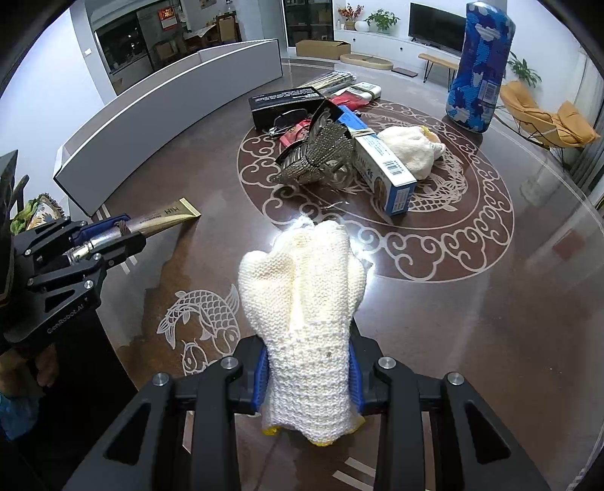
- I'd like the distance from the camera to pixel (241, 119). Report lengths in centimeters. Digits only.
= 30.7
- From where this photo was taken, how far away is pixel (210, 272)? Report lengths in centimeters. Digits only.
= 18.2
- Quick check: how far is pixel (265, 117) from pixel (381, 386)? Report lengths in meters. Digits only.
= 0.315
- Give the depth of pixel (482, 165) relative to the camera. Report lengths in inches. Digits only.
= 9.2
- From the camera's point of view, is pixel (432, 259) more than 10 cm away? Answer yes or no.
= Yes
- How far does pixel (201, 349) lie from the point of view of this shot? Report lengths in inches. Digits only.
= 6.0
